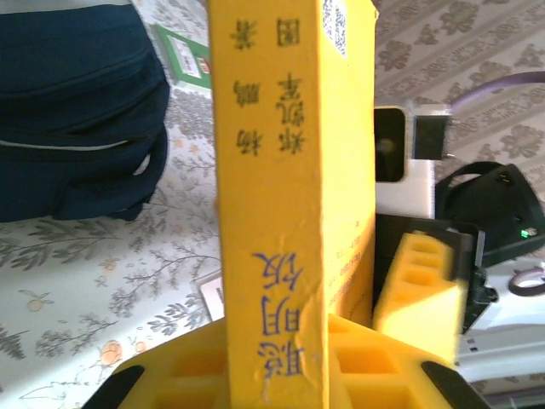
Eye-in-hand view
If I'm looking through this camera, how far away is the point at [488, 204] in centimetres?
The depth is 22.7 cm.
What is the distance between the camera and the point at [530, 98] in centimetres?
Close to 58.8 cm.
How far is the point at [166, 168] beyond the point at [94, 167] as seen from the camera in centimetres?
Depth difference is 15.5 cm.
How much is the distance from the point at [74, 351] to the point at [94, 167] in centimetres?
About 13.1 cm apart.
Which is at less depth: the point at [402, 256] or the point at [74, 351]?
Looks like the point at [402, 256].
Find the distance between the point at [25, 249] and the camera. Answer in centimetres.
Somewhere near 23.0 cm.
